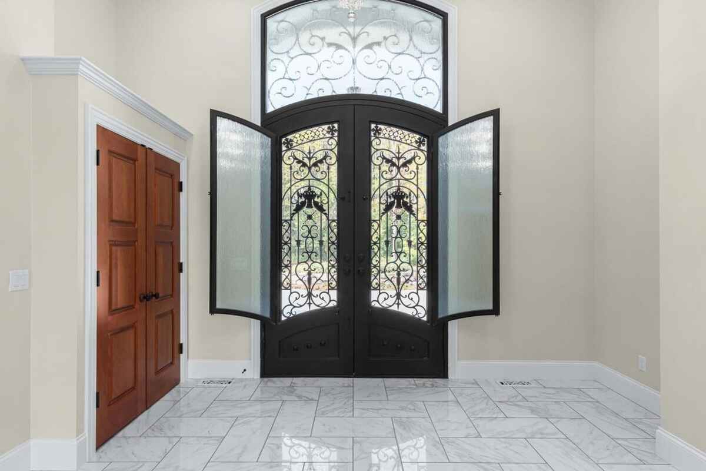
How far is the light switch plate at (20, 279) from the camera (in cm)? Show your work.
Opposite edges: (19, 269), (19, 291)
Real span ~ 12.1 cm
Span in pixels = 291 - 269 = 22 px
Focal length ~ 460 px
Depth = focal length * real span / span in pixels = 460 * 12.1 / 22 = 253.0 cm
